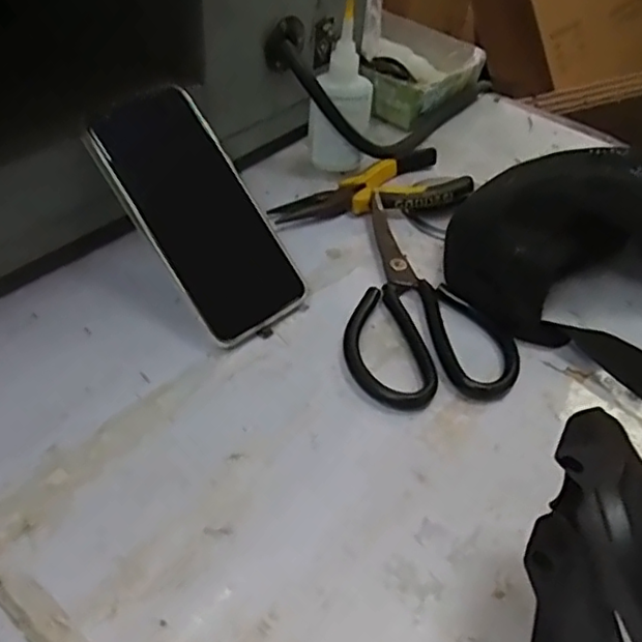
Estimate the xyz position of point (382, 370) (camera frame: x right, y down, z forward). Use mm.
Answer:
(38, 30, 405)

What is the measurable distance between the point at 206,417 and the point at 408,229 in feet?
0.74

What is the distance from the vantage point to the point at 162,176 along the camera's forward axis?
41.0 cm

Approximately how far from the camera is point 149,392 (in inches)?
14.93

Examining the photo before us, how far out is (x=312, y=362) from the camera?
0.40 metres

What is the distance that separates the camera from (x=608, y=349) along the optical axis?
0.40 metres

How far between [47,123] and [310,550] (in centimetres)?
29.5

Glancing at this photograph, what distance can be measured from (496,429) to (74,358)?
0.818ft

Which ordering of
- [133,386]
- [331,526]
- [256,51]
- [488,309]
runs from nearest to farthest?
[331,526]
[133,386]
[488,309]
[256,51]

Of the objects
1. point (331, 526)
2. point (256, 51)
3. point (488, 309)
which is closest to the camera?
point (331, 526)

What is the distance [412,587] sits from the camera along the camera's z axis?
0.31m

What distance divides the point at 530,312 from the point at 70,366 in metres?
0.28

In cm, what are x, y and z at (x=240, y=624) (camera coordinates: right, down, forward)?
(-3.5, 13.4, 29.0)

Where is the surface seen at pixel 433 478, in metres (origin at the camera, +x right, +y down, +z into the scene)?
(0.060, 0.084, 0.350)

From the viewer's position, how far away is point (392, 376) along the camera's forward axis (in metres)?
0.40

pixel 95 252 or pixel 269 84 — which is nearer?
pixel 95 252

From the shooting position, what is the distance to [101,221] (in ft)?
1.34

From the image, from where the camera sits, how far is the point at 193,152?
1.402ft

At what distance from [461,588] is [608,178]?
26.4 centimetres

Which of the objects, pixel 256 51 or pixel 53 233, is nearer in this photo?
pixel 53 233

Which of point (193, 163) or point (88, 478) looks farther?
point (193, 163)

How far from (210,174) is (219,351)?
0.12 m

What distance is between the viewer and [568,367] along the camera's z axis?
1.341 ft
